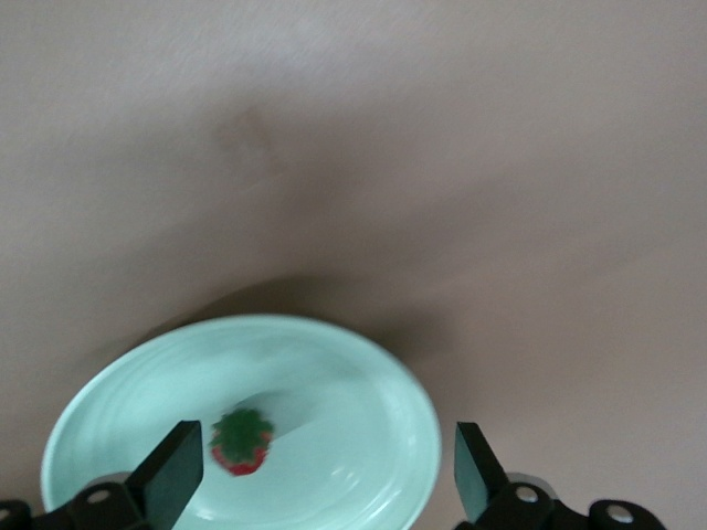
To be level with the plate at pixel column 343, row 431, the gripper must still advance 8 cm.
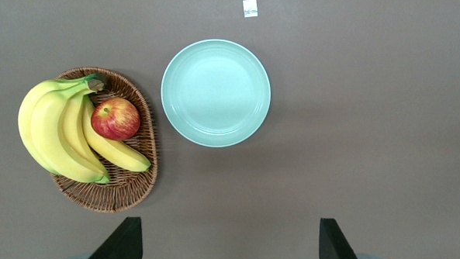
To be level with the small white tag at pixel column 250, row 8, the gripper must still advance 39 cm.
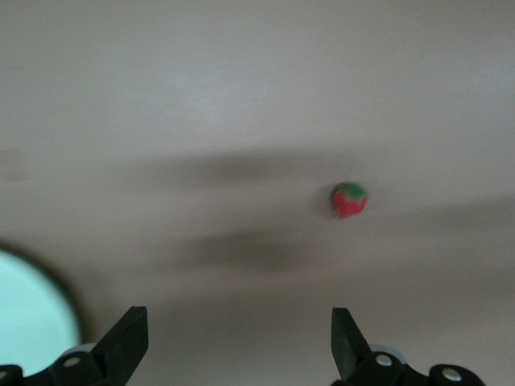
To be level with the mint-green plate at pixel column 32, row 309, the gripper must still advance 13 cm.
